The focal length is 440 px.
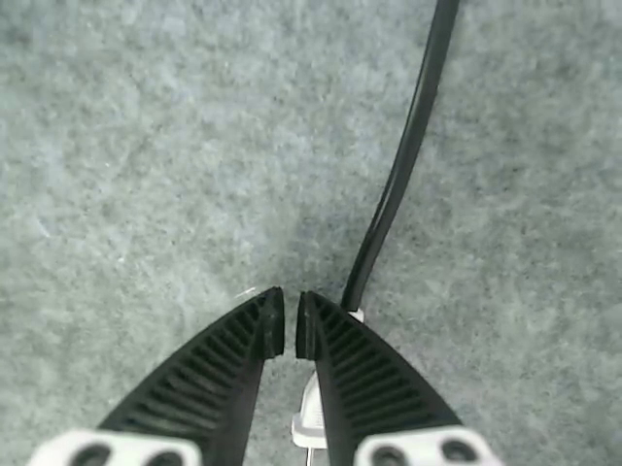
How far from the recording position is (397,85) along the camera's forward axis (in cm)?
11.9

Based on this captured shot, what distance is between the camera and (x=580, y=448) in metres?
0.14

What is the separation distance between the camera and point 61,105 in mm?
117

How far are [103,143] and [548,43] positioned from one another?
0.12 meters

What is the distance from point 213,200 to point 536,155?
91mm

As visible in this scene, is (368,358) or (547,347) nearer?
(368,358)

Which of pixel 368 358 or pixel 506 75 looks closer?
pixel 368 358

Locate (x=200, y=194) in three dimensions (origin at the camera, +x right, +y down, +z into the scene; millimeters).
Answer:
(-29, -9, 122)

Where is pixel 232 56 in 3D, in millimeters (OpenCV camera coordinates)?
(-19, -45, 116)

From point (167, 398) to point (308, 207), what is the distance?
0.200 feet

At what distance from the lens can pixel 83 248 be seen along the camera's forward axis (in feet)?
0.41

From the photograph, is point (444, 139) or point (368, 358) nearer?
point (368, 358)

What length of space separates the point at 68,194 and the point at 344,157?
0.08 meters

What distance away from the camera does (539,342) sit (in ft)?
0.44

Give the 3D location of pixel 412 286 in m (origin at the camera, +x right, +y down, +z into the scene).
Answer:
(0.031, 0.017, 0.129)

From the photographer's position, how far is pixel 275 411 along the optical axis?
0.14 m

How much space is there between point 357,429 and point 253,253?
59 mm

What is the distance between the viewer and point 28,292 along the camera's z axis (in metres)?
0.12

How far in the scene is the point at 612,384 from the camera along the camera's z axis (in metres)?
0.14

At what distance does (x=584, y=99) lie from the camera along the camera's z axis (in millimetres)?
121
